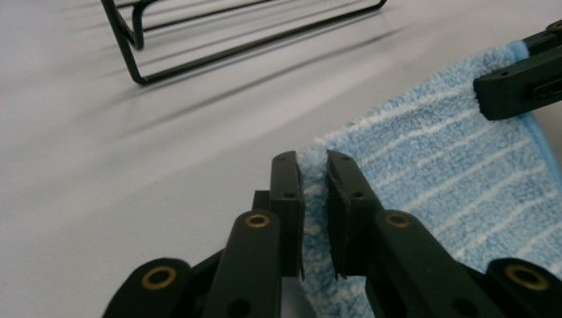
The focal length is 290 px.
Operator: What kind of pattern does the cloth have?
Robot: It has white stripes running across a light blue background.
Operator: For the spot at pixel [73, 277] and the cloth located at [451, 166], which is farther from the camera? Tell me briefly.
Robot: Looks like the cloth located at [451, 166].
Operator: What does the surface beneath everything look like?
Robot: A smooth, plain whitish-grey surface
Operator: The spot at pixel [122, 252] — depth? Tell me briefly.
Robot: Estimated at 11.4 cm.
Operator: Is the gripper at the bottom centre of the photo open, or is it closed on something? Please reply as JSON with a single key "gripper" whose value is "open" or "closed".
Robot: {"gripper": "closed"}
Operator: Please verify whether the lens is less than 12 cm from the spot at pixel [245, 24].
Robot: nope
